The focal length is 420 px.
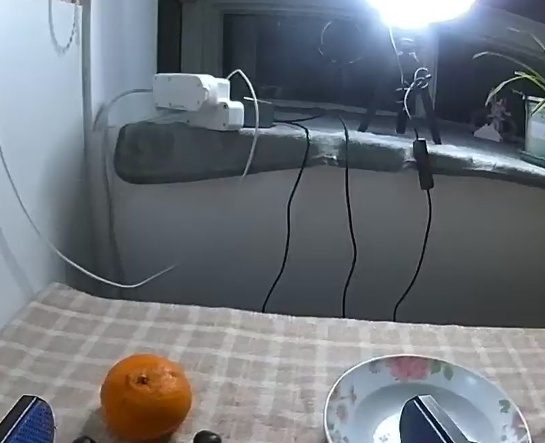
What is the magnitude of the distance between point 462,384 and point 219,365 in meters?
0.24

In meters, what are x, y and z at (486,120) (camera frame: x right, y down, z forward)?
(0.681, -0.338, 1.175)

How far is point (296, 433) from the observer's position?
306mm

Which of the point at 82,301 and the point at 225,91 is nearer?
the point at 82,301

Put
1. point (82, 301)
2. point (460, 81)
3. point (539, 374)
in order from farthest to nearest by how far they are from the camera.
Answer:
point (460, 81)
point (82, 301)
point (539, 374)

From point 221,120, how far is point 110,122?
0.20 meters

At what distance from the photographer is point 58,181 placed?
1.702 ft

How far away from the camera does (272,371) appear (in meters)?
0.38

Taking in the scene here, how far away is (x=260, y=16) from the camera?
4.147ft

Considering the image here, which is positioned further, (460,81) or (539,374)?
(460,81)

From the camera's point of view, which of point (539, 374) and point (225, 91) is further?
point (225, 91)

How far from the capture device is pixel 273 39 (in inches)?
50.86

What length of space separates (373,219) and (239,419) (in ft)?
1.16

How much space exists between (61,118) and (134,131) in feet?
0.36

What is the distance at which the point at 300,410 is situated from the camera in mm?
331

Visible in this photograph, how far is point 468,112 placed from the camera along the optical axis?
1226 mm

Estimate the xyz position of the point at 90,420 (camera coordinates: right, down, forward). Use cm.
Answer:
(-14.9, 16.2, 29.0)

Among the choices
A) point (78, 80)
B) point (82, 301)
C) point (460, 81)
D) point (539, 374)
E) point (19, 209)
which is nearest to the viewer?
point (539, 374)

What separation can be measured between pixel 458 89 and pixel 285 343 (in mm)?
1148

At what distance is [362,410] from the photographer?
31.2 cm

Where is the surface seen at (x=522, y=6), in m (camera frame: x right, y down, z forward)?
(0.895, -0.785, 1.132)

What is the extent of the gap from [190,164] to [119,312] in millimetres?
234

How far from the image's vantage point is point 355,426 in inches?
11.62
